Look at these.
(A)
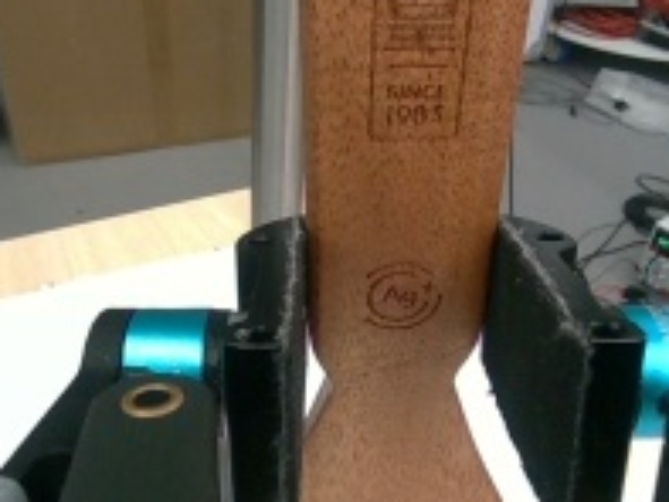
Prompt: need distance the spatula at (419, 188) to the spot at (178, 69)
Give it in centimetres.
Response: 191.7 centimetres.

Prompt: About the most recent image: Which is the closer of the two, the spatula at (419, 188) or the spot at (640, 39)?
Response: The spatula at (419, 188).

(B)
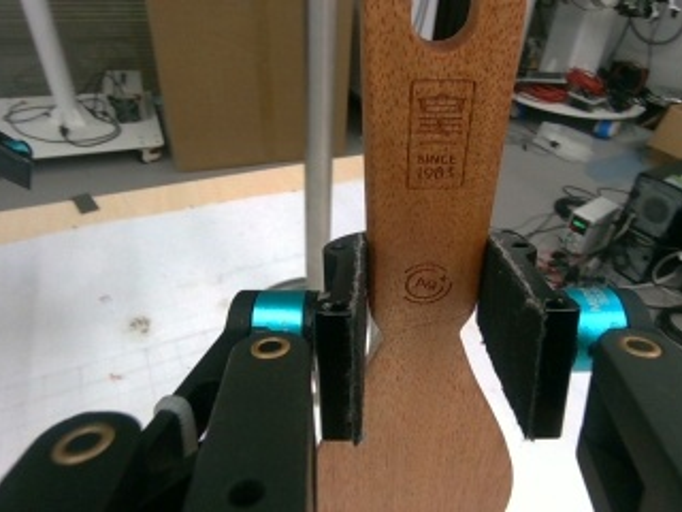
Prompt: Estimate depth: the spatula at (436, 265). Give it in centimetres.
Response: 9.2 centimetres.

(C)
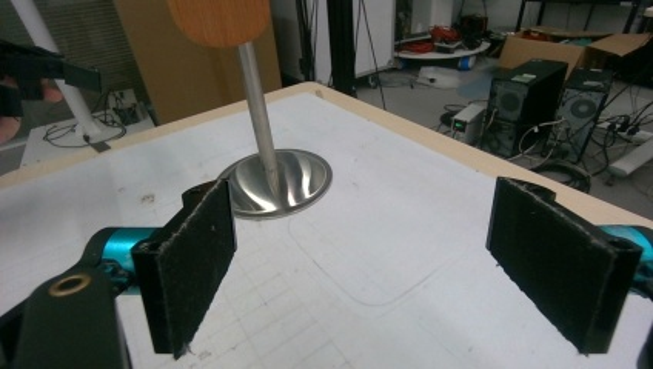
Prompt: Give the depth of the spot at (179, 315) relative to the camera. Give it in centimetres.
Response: 6.8 centimetres.

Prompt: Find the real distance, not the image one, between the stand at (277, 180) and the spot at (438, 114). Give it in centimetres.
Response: 182.9 centimetres.

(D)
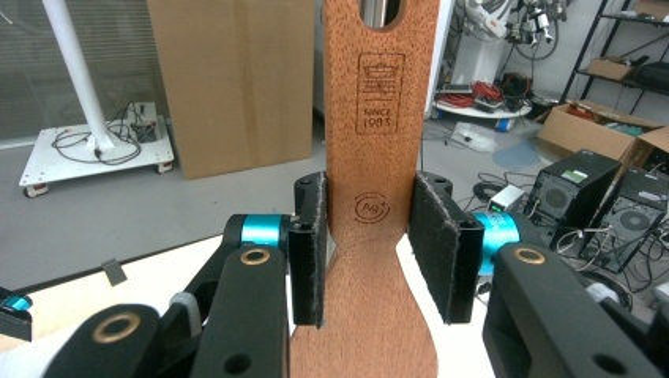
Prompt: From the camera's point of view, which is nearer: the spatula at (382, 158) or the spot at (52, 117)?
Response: The spatula at (382, 158).

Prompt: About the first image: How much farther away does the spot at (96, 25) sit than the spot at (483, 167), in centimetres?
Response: 166.4 centimetres.

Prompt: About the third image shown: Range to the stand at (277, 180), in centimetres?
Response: 40.3 centimetres.

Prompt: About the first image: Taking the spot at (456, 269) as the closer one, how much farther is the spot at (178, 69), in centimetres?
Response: 180.9 centimetres.

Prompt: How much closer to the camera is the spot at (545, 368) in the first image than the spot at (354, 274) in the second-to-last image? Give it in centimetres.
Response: 20.5 centimetres.

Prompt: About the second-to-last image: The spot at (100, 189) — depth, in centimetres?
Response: 43.5 centimetres.

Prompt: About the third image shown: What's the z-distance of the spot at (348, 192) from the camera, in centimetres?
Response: 38.4 centimetres.

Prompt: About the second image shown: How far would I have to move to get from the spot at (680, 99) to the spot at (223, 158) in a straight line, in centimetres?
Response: 252.1 centimetres.

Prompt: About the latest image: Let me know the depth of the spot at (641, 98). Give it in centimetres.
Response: 235.4 centimetres.

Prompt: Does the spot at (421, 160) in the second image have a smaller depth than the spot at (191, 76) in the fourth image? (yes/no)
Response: Yes.

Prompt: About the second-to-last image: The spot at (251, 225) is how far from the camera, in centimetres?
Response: 35.1 centimetres.

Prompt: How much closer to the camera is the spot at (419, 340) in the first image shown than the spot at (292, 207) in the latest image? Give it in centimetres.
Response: 158.9 centimetres.

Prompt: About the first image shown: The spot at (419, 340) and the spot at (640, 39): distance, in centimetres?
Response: 280.0 centimetres.

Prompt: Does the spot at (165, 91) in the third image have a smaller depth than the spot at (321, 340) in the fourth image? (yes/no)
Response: No.

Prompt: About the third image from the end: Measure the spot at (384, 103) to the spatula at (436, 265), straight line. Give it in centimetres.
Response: 3.3 centimetres.

